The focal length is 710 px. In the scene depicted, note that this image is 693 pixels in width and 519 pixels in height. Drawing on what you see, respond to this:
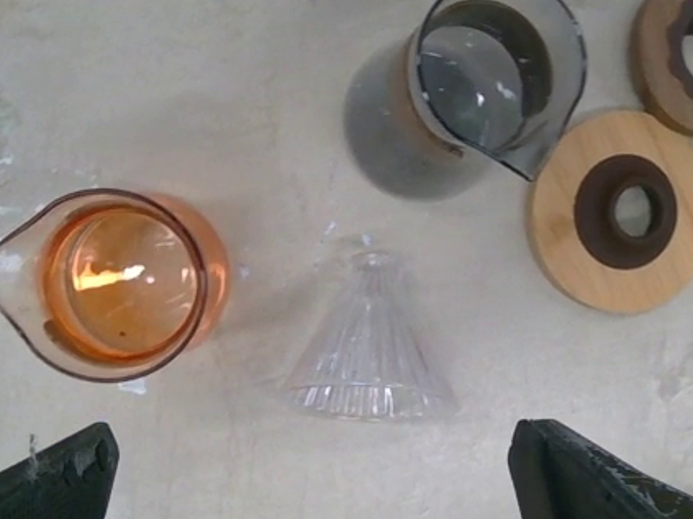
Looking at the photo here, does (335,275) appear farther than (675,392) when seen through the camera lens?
No

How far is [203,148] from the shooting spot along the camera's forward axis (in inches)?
15.43

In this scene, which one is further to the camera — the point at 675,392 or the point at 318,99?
the point at 675,392

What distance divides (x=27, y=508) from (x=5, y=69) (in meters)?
0.33

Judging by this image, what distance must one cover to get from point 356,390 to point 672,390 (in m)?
0.21

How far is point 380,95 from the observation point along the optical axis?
1.336ft

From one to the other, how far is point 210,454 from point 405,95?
0.22 meters

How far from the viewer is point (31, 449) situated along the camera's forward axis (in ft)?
1.24

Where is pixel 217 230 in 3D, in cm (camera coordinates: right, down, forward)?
(-7.1, -1.6, 39.2)

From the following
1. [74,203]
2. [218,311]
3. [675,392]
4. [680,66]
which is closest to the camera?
[74,203]

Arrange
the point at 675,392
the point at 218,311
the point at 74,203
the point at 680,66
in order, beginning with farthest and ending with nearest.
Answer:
the point at 675,392 → the point at 680,66 → the point at 218,311 → the point at 74,203

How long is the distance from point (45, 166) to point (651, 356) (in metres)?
0.37

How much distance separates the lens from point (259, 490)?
39.7cm

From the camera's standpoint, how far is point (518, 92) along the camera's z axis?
0.34m

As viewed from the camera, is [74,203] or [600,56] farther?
[600,56]

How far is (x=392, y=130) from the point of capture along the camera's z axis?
408 millimetres

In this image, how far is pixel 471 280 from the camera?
0.42 meters

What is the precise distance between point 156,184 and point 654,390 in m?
0.33

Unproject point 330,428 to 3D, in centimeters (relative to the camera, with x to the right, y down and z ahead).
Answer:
(-0.9, 9.8, 40.3)

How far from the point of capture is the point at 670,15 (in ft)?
1.34

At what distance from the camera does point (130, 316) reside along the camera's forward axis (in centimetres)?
38.7

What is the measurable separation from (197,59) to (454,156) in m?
0.16

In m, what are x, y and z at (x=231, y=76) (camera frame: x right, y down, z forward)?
(-0.062, -0.099, 0.394)
